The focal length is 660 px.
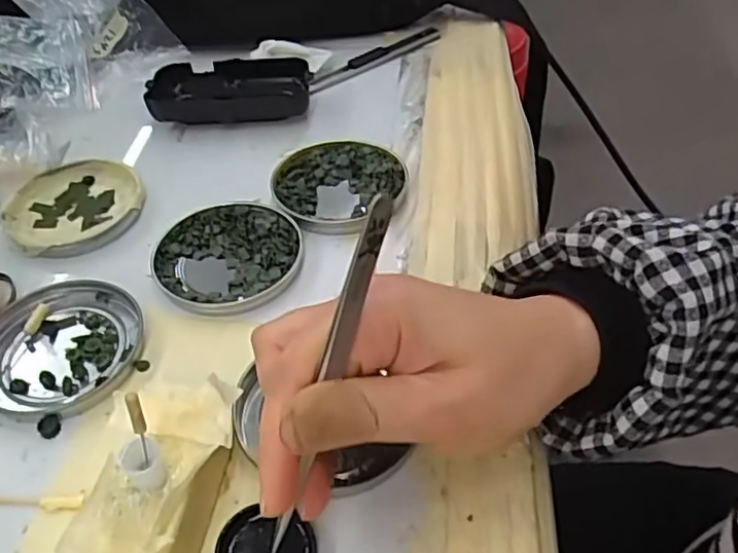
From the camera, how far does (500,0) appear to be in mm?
534

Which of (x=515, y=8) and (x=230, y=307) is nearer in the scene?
(x=230, y=307)

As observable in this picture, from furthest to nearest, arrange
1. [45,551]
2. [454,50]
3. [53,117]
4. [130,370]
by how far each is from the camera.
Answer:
1. [454,50]
2. [53,117]
3. [130,370]
4. [45,551]

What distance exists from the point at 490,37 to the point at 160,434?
1.359 ft

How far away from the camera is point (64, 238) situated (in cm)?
36.8

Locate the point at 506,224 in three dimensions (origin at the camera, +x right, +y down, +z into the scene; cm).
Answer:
(7.4, -2.8, 36.1)

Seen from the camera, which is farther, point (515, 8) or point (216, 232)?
point (515, 8)

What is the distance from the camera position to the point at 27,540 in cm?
24.5

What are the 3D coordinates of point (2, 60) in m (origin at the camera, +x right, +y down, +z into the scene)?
(-0.267, -0.158, 0.463)

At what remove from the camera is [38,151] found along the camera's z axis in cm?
39.8

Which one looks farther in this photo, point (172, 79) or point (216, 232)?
point (172, 79)

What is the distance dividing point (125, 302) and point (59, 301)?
1.38 inches

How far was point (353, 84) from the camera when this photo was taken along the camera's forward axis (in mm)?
483

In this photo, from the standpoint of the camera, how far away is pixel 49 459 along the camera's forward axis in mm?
270

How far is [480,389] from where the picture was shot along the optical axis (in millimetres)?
215

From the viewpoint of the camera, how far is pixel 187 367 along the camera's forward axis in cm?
30.3

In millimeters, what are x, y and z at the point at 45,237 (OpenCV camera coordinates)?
(-186, -22, 367)

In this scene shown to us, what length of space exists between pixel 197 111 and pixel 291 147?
0.07 m

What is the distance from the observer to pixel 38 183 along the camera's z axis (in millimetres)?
397

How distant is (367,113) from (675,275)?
10.39 inches

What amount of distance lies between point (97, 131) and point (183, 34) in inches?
5.73

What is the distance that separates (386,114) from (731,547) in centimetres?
31.4

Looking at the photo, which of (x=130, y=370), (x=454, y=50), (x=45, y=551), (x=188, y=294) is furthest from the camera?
(x=454, y=50)
